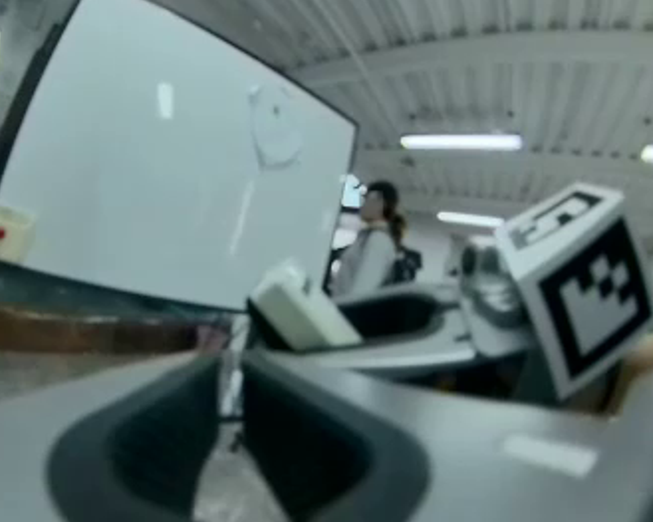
further back: the red button at column 0, row 231 or the whiteboard at column 155, row 175 = whiteboard
foreground pick, point column 74, row 300 vs point column 255, row 90 = point column 255, row 90
farther one between point column 137, row 131 and point column 499, row 118 = point column 499, row 118
